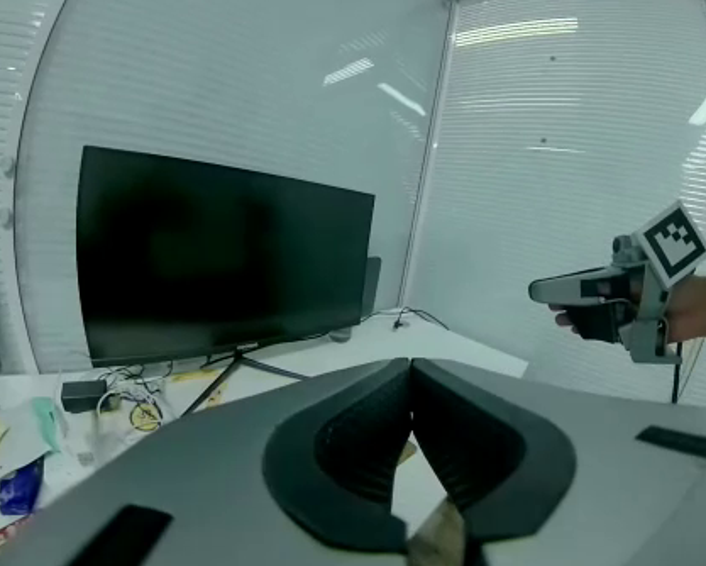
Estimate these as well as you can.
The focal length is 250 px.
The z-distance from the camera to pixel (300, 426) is 6.6 cm.
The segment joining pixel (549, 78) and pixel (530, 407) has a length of 108.7 cm.
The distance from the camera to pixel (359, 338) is 84.8 cm.
